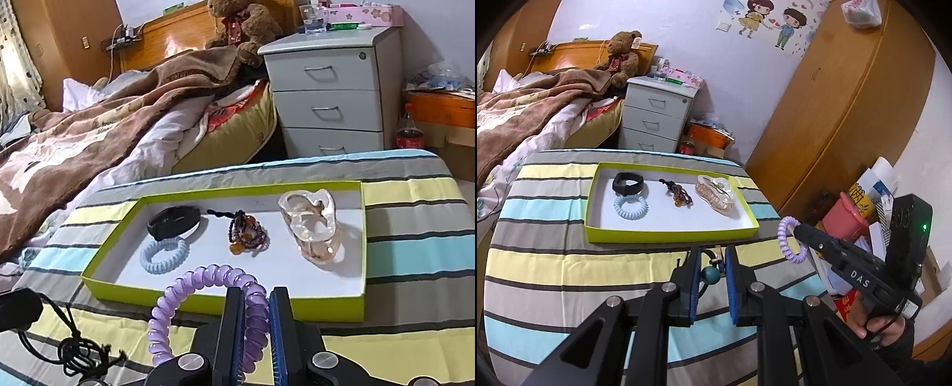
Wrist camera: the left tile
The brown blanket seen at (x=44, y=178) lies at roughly 83.9 cm from the camera.
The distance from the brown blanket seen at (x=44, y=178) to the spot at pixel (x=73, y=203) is 23.6 cm.
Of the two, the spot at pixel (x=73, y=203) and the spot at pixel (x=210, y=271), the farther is the spot at pixel (x=73, y=203).
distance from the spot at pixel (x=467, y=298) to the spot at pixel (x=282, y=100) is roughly 100.5 cm
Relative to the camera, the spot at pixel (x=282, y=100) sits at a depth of 112.1 cm.
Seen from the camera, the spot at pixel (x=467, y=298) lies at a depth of 20.3 cm.
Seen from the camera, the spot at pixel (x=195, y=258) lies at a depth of 33.7 cm.
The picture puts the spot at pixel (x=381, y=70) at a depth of 90.6 cm.
